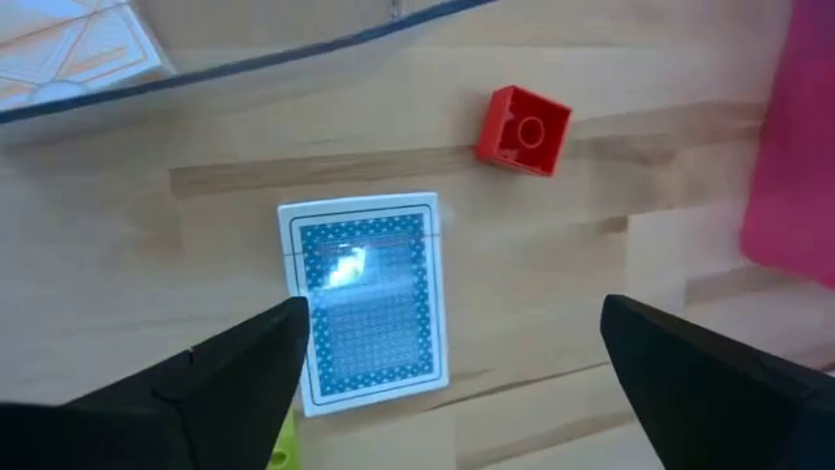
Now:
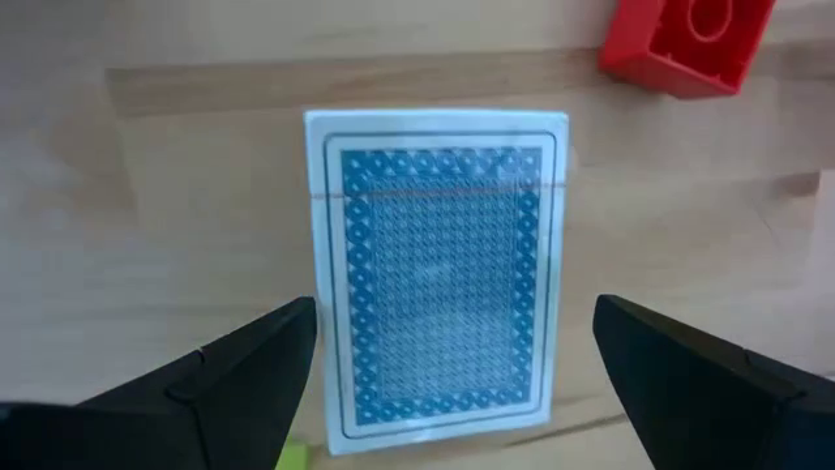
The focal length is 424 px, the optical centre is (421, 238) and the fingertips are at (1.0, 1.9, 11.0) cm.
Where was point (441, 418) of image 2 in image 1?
[376, 387]
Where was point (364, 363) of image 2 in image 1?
[323, 354]
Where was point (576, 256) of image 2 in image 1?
[464, 275]
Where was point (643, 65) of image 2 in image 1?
[496, 161]
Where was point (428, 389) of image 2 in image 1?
[366, 368]
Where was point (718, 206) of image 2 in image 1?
[560, 241]
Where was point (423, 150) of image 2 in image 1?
[350, 222]
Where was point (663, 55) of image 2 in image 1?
[505, 157]
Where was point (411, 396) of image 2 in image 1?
[355, 373]
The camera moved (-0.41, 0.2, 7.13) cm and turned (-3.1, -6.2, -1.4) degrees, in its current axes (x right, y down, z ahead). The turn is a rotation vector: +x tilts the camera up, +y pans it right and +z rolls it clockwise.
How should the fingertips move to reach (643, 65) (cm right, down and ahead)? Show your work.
In image 1: (496, 161)
Lens distortion: small
Corrected for the turn = (496, 161) rotated by (3.1, 6.2, 1.4) degrees = (548, 137)
Disparity in x = 548 − 643 = -95 px
Pixels from centre = 548 − 421 = 127 px
Depth = (focal length × move right − pixels from centre × move ahead) / disparity = (424 × (-0.41) − 127 × 7.13) / (-95) = (-173.84 − 905.51) / (-95) = -1079.35 / (-95) = 11.4 cm
Right of the camera = (x − centre x) × depth / focal length = (643 − 421) × 11.4 / 424 = 6.0 cm
Down from the camera = (y − centre y) × depth / focal length = (65 − 238) × 11.4 / 424 = -4.7 cm
From the fingertips = (right, down, depth) − fingertips = (6.0, -4.7, 11.4) − (1.0, 1.9, 11.0) = (5.0, -6.6, 0.4) cm
Between the fingers? no
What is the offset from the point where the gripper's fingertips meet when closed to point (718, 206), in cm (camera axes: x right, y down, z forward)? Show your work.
In image 1: (560, 241)
Lens distortion: small
Corrected for the turn = (560, 241) rotated by (3.1, 6.2, 1.4) degrees = (613, 222)
Disparity in x = 613 − 718 = -105 px
Pixels from centre = 613 − 421 = 192 px
Depth = (focal length × move right − pixels from centre × move ahead) / disparity = (424 × (-0.41) − 192 × 7.13) / (-105) = (-173.84 − 1368.96) / (-105) = -1542.8 / (-105) = 14.7 cm
Right of the camera = (x − centre x) × depth / focal length = (718 − 421) × 14.7 / 424 = 10.3 cm
Down from the camera = (y − centre y) × depth / focal length = (206 − 238) × 14.7 / 424 = -1.1 cm
From the fingertips = (right, down, depth) − fingertips = (10.3, -1.1, 14.7) − (1.0, 1.9, 11.0) = (9.3, -3.0, 3.7) cm
Between the fingers? no
